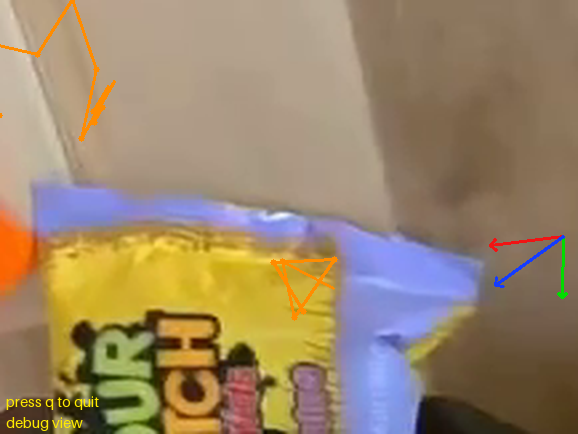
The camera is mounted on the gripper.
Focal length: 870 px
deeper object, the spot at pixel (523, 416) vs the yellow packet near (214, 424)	The spot at pixel (523, 416)
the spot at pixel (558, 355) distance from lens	16.2 cm
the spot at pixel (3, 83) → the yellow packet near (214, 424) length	6.9 cm
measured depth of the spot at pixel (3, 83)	14.8 cm
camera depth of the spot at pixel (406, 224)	15.5 cm
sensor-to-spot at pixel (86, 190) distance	15.3 cm
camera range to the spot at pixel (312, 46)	14.5 cm
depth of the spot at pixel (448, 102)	14.8 cm
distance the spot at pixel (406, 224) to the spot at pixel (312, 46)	3.5 cm
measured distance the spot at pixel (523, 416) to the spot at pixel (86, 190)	9.1 cm
